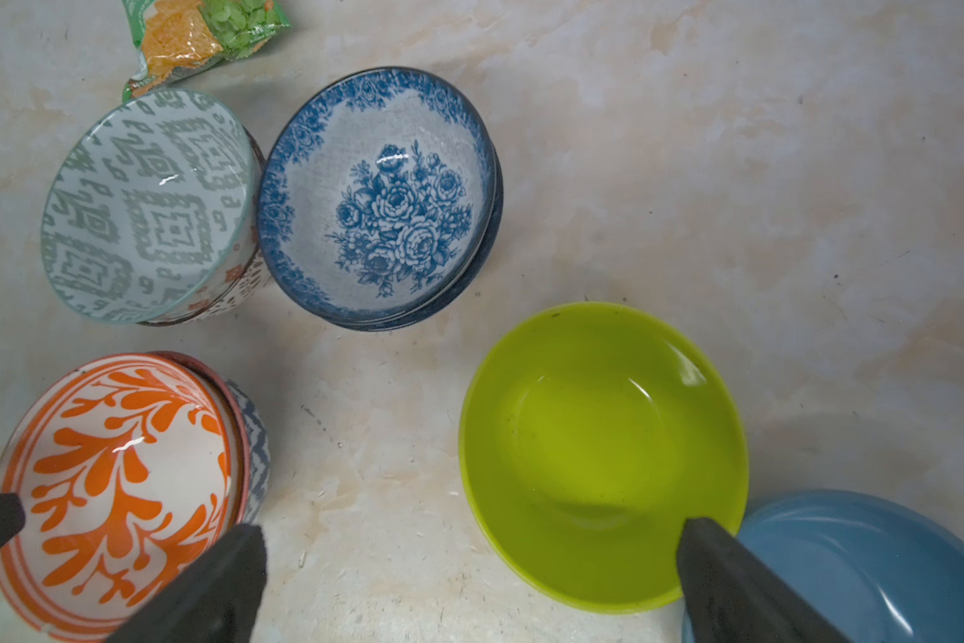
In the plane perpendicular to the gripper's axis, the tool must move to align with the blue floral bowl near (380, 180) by 4.9 centimetres left and 3.0 centimetres up.
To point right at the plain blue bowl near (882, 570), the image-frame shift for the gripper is down.
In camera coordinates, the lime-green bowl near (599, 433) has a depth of 21.0 centimetres.
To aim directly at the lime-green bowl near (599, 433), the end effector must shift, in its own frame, down.
